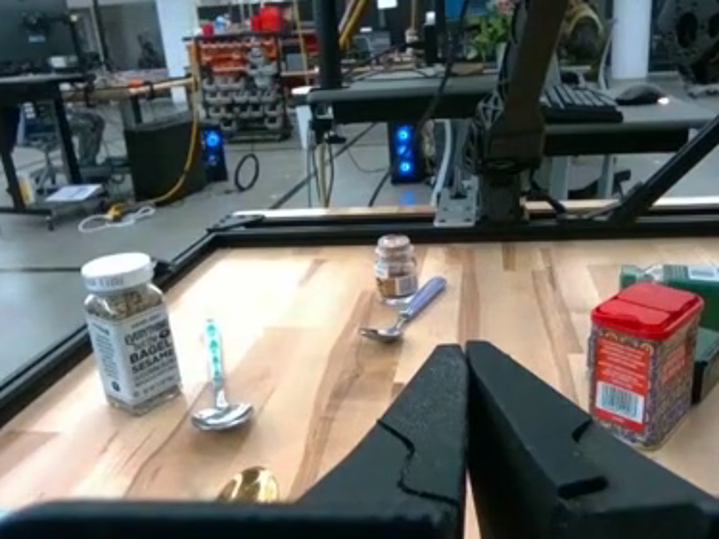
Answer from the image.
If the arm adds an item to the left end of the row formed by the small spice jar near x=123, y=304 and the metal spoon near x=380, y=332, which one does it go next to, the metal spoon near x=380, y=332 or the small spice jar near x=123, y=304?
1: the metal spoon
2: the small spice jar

2

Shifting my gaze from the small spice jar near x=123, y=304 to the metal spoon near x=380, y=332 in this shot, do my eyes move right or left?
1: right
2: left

1

